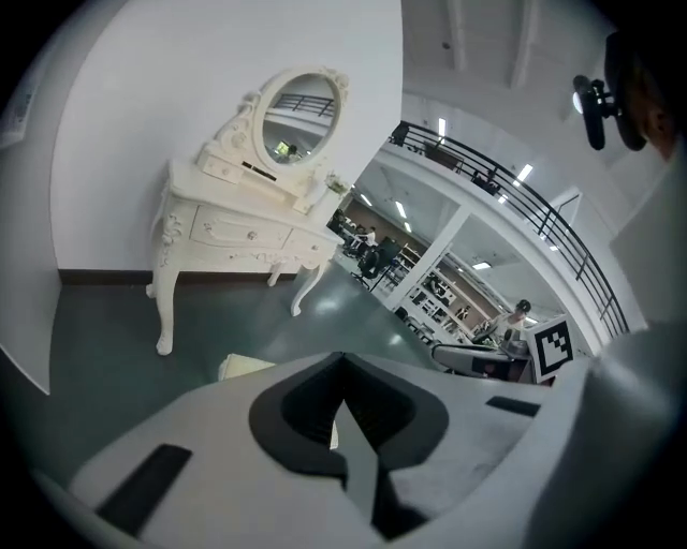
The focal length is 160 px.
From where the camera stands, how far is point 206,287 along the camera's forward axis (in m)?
0.94

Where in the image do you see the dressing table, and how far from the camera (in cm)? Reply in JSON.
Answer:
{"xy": [243, 220], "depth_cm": 47.3}

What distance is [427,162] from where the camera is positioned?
2414mm

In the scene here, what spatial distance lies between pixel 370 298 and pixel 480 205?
254.0cm

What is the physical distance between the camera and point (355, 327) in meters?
1.76

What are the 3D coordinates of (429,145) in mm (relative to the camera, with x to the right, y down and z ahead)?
(1827, -2709, 2603)

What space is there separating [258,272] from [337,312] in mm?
947

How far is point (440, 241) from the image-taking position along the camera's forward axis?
8.133 feet

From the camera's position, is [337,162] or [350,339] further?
[350,339]

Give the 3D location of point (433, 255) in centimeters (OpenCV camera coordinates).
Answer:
(154.8, -32.6, 254.4)

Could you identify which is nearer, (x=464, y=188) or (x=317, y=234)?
(x=317, y=234)

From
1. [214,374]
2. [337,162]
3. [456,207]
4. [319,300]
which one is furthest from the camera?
[456,207]

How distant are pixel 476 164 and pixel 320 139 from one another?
3384 mm

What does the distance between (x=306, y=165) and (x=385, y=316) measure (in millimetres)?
2371

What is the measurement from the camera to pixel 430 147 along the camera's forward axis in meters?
2.63

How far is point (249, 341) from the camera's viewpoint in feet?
2.88

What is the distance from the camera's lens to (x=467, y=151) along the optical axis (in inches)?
90.63

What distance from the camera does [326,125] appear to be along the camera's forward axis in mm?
790
